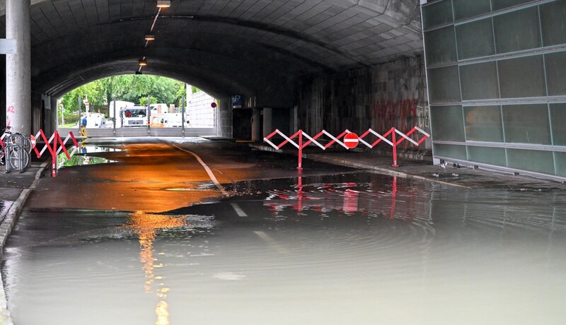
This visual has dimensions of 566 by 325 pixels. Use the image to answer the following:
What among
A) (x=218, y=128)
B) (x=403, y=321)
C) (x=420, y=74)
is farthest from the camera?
(x=218, y=128)

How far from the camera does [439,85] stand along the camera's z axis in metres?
25.1

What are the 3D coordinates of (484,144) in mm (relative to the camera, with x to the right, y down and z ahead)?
(5706, -511, 22766)

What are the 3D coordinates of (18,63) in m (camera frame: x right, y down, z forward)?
(-7.30, -2.72, 22.14)

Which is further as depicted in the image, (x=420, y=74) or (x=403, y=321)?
(x=420, y=74)

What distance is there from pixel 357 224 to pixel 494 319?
5457mm

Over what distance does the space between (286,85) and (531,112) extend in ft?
101

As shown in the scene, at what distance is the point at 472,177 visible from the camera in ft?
66.7

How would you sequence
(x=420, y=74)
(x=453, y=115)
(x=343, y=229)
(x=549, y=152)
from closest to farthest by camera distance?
1. (x=343, y=229)
2. (x=549, y=152)
3. (x=453, y=115)
4. (x=420, y=74)

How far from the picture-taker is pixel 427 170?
74.8 feet

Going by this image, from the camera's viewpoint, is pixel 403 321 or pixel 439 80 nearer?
pixel 403 321

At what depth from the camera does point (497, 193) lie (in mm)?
16250

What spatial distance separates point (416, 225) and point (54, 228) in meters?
5.11

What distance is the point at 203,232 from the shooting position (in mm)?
10859

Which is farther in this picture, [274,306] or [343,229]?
[343,229]

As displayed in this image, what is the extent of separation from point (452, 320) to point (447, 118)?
19327 mm

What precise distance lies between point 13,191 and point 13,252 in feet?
23.6

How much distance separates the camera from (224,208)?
45.3 ft

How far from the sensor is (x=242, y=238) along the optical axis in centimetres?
1026

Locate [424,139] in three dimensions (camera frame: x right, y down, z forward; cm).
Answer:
(516, -84, 2934)

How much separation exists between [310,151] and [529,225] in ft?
78.7

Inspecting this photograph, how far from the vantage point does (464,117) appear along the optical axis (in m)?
23.9

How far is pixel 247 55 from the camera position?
4553cm
